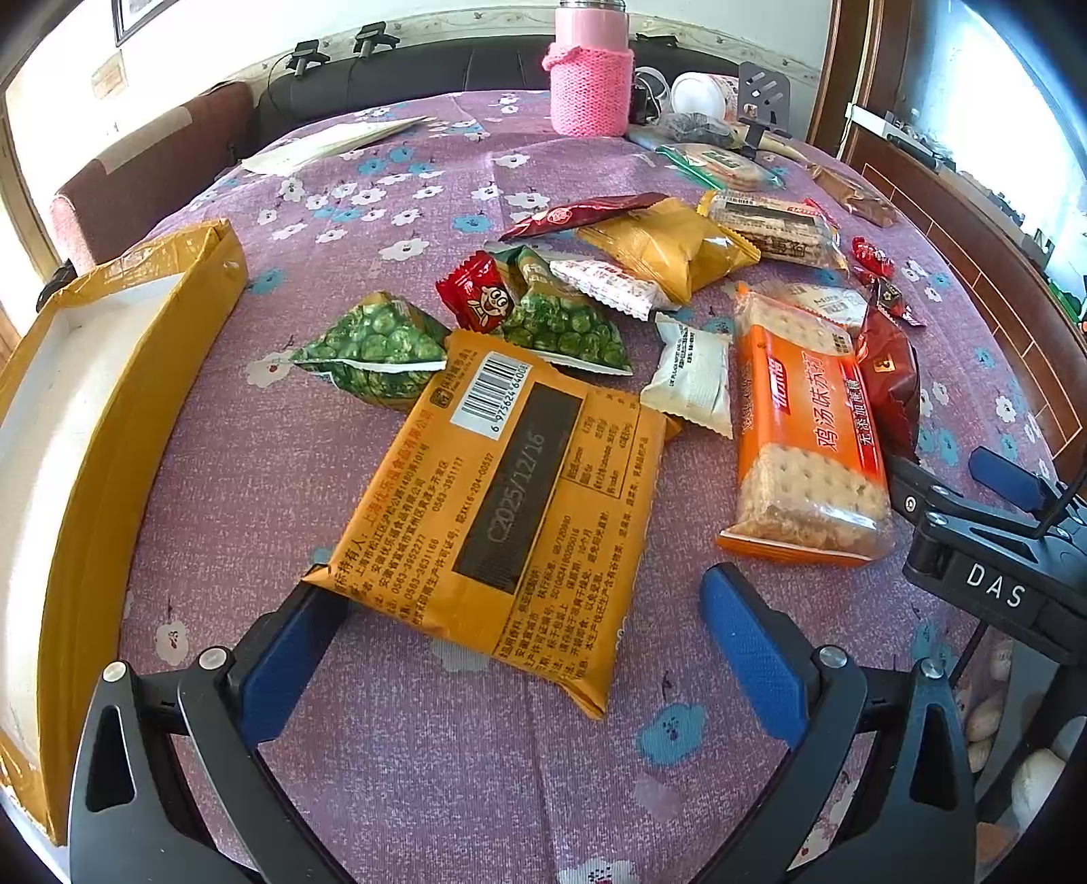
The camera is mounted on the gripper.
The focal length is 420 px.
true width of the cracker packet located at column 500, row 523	6.8 centimetres
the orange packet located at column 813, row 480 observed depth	10.8 centimetres
